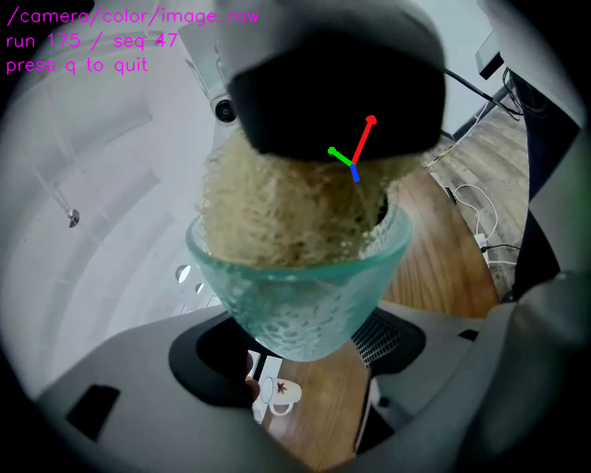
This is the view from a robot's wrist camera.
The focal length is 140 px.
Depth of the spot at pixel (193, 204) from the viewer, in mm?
2481
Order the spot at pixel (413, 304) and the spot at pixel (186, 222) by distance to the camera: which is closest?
spot at pixel (413, 304)
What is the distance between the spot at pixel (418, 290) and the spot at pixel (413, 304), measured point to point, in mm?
28
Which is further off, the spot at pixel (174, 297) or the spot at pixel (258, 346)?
spot at pixel (174, 297)
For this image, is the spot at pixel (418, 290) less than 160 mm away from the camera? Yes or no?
no
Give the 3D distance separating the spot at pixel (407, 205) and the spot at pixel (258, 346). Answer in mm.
724
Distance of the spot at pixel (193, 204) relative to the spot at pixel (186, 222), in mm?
903
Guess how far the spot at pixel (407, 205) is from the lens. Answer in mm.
320
